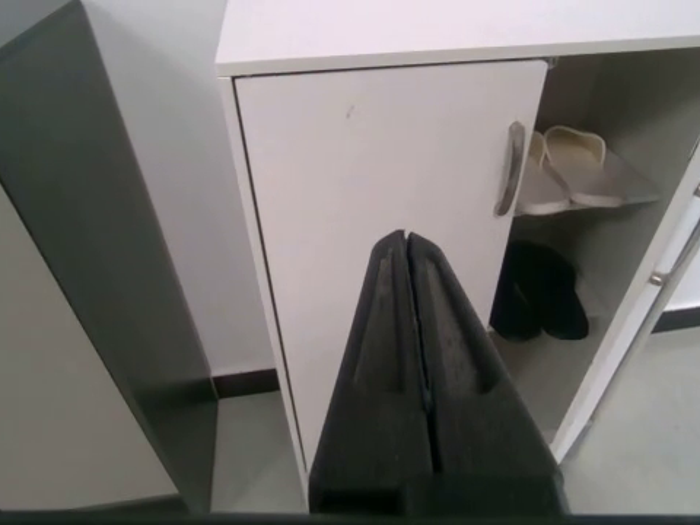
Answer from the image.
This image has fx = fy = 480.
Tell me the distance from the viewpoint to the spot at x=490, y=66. Approximately 39.3cm
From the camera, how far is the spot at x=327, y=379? Approximately 62.6cm
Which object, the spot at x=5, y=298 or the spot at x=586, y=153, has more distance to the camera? The spot at x=586, y=153
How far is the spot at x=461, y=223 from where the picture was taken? Approximately 48.7cm
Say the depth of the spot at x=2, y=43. Approximately 40.9cm
